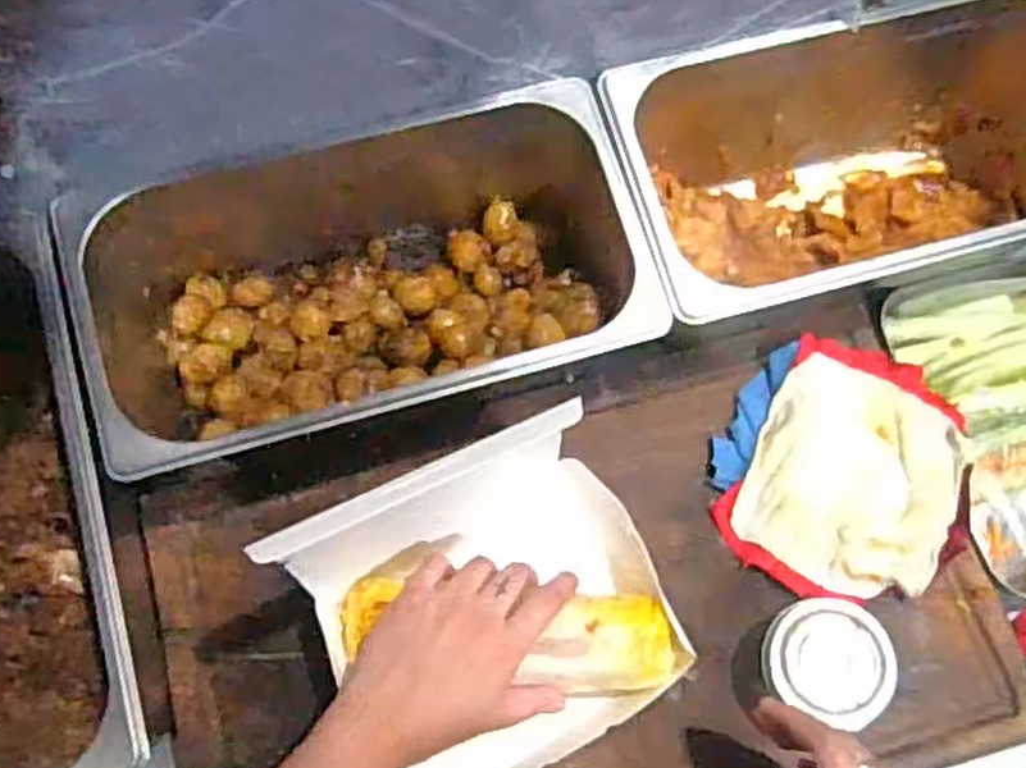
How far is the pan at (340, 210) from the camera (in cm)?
56.9
